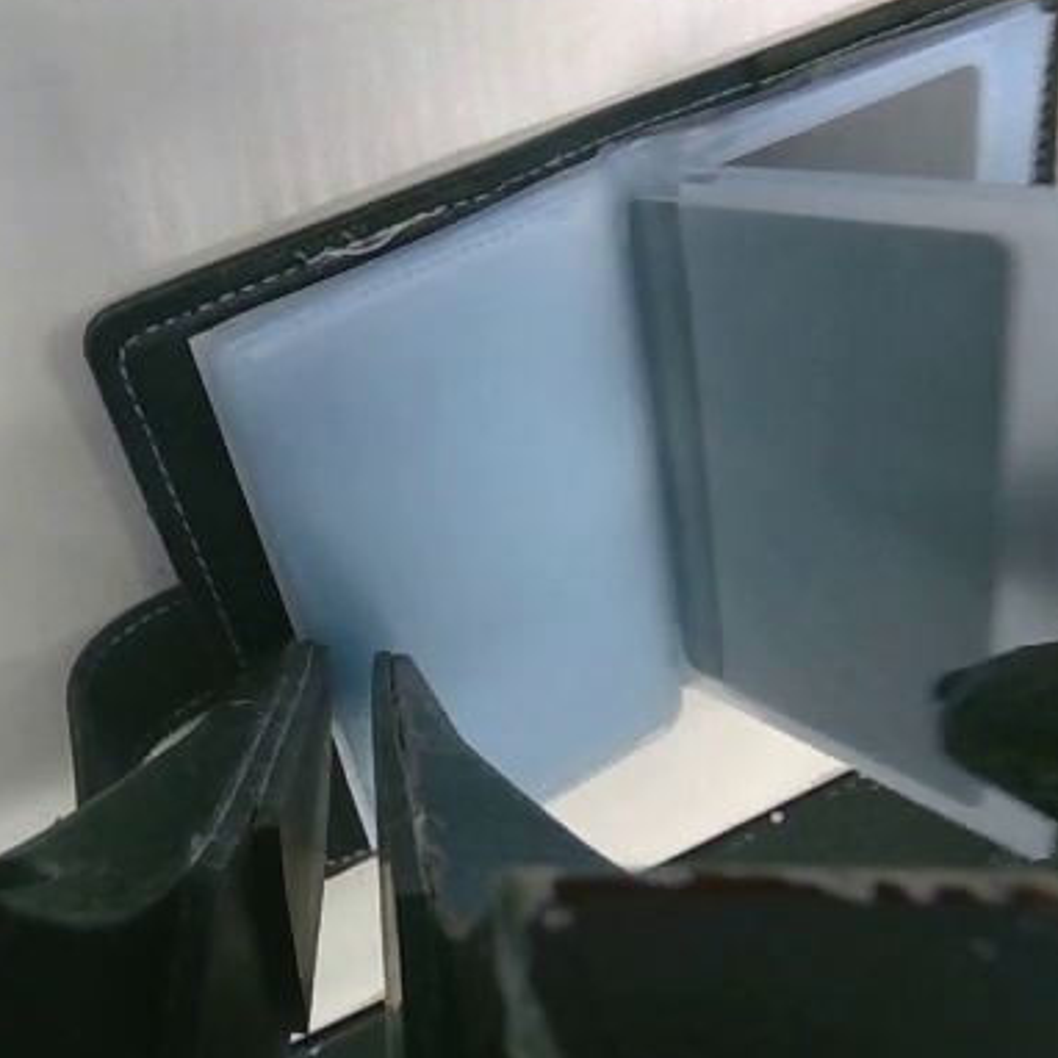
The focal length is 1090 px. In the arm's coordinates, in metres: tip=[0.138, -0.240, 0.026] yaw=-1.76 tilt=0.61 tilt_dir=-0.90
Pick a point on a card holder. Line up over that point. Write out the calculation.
Card holder: at (414, 436)
Spot straight below the gripper: (333, 646)
Error right in the image ~ 0.012 m
Error up in the image ~ 0.030 m
Image right, in the arm's axes = (cos(yaw), sin(yaw)) = (cos(-1.76), sin(-1.76)) = (-0.188, -0.982)
Image up, in the arm's axes = (-sin(yaw), cos(yaw)) = (0.982, -0.188)
Move = error right * image right + error up * image up = 0.012 * (-0.188, -0.982) + 0.030 * (0.982, -0.188) = (0.027, -0.017) m
New position = tip + move = (0.138, -0.240) + (0.027, -0.017) = (0.165, -0.257) m
Length of the move = sqrt(0.027**2 + (-0.017)**2) = 0.032 m
Lined up before the move (within 0.02 m)? 0.032 >= 0.02, so no
